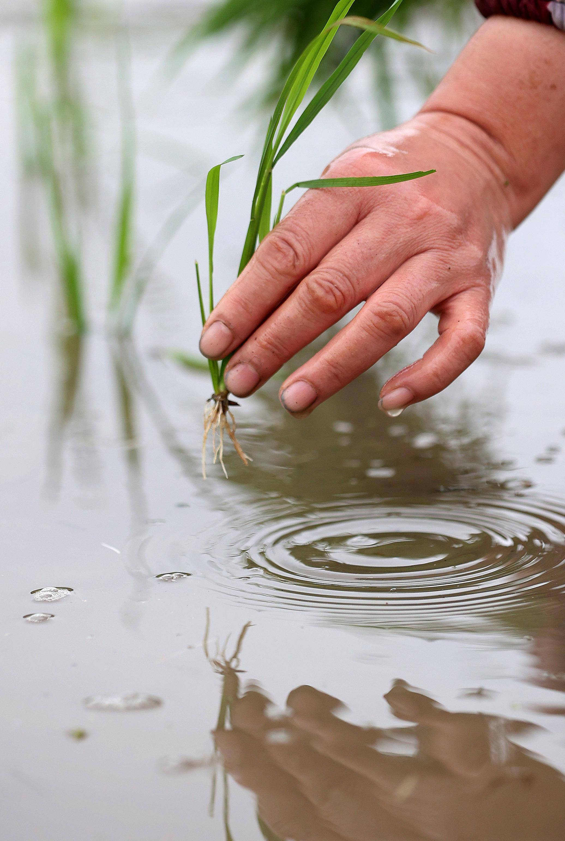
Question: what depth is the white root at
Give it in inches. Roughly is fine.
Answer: Close to 25 inches.

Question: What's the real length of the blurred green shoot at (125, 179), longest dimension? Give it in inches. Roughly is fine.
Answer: Best guess, 7 inches.

